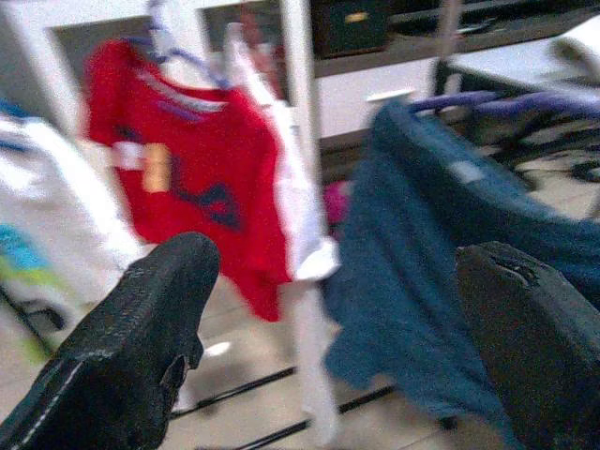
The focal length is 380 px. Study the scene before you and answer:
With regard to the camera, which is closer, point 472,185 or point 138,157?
point 472,185

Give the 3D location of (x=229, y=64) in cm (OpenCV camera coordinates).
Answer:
(-8.7, -18.6, 44.1)

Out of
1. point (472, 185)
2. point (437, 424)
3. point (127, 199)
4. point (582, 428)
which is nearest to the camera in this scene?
point (582, 428)

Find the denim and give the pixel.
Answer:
[422, 282]

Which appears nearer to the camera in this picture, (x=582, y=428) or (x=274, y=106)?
(x=582, y=428)

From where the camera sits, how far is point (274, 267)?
48.1cm

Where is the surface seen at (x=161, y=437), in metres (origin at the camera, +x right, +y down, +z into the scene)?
(-0.027, 0.040, 0.072)

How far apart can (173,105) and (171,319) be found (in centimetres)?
44.8

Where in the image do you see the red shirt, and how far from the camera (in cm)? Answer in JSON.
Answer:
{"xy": [187, 179], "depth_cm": 52.8}

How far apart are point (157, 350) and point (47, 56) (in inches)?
43.72

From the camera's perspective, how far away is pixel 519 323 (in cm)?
7.5

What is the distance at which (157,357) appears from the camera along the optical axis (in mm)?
68

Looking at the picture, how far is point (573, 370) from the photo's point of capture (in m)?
0.061

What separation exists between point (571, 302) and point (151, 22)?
18.94 inches

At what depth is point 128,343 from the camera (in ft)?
0.198

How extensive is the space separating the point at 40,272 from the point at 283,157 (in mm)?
408

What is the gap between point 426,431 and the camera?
0.849 meters

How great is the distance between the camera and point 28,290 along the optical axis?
562 mm

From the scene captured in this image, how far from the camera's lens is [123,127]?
0.524 metres
